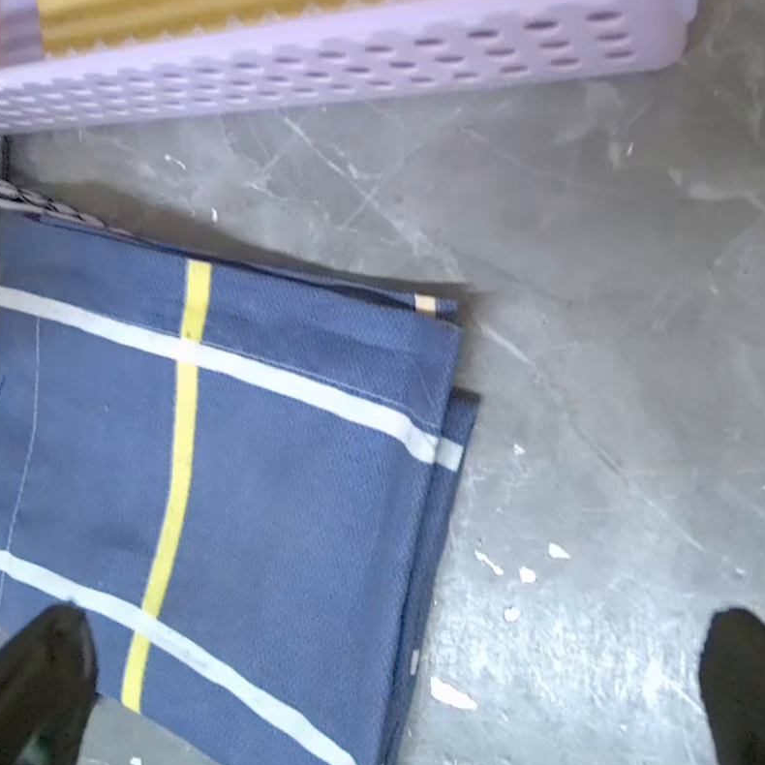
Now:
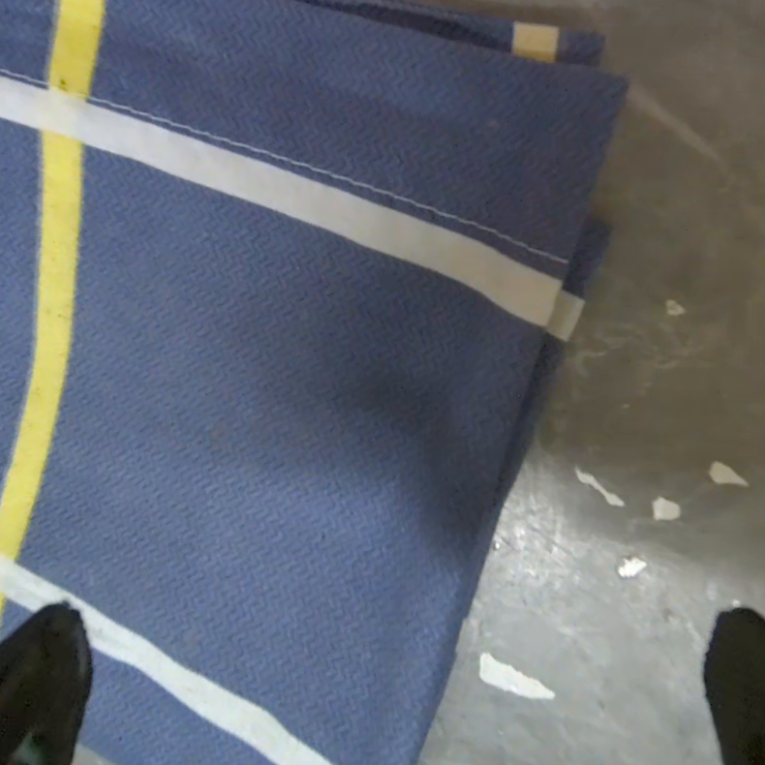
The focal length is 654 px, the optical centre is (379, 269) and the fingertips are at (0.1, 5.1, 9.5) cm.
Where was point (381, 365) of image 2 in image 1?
[356, 487]
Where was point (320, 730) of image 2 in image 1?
[330, 723]
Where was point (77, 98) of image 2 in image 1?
[195, 342]
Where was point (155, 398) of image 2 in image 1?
[237, 512]
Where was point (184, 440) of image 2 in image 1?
[252, 537]
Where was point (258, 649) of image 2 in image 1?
[295, 671]
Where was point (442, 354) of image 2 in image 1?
[386, 479]
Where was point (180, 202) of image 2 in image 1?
[248, 396]
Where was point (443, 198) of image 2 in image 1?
[381, 389]
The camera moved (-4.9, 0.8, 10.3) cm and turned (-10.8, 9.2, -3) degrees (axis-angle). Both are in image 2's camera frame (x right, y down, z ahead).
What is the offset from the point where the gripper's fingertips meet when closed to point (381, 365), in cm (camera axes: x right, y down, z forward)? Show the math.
In image 1: (356, 487)
Lens distortion: small
Without the rotation = (356, 487) rotated by (10.8, -9.2, 3) degrees = (244, 355)
Shift in x = 244 - 381 = -137 px
Pixels from centre = 244 - 379 = -135 px
Depth = (focal length * move right - pixels from centre * move ahead) / shift = (654 * (-4.9) - (-135) * 10.3) / (-137) = (-3204.6 - (-1390.5)) / (-137) = -1814.1 / (-137) = 13.2 cm
Right of the camera = (x - centre x) * depth / focal length = (381 - 379) * 13.2 / 654 = 0.0 cm
Down from the camera = (y - centre y) * depth / focal length = (365 - 269) * 13.2 / 654 = 1.9 cm
From the fingertips = (right, down, depth) - fingertips = (0.0, 1.9, 13.2) - (0.1, 5.1, 9.5) = (-0.1, -3.2, 3.7) cm
Between the fingers? no
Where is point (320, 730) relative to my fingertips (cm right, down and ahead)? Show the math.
In image 1: (330, 723)
Lens distortion: small, but non-square pixels can throw off triangulation
Depth by eye ≈ 13.8 cm
Right of the camera ≈ -1.3 cm
Down from the camera ≈ 9.1 cm
From the fingertips = (right, down, depth) - fingertips = (-1.3, 9.1, 13.8) - (0.1, 5.1, 9.5) = (-1.4, 4.0, 4.3) cm
Between the fingers? no
